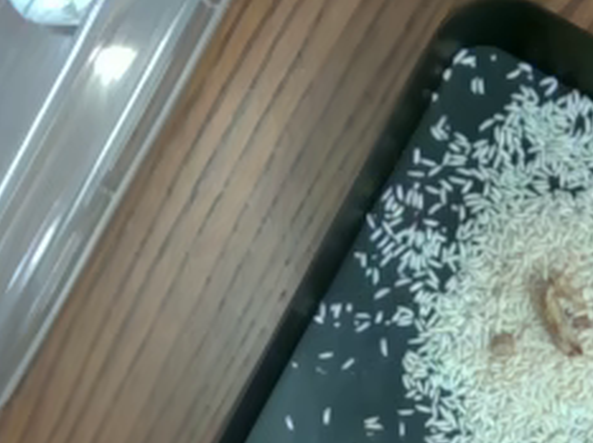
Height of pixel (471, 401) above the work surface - 0 inches
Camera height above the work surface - 13 inches
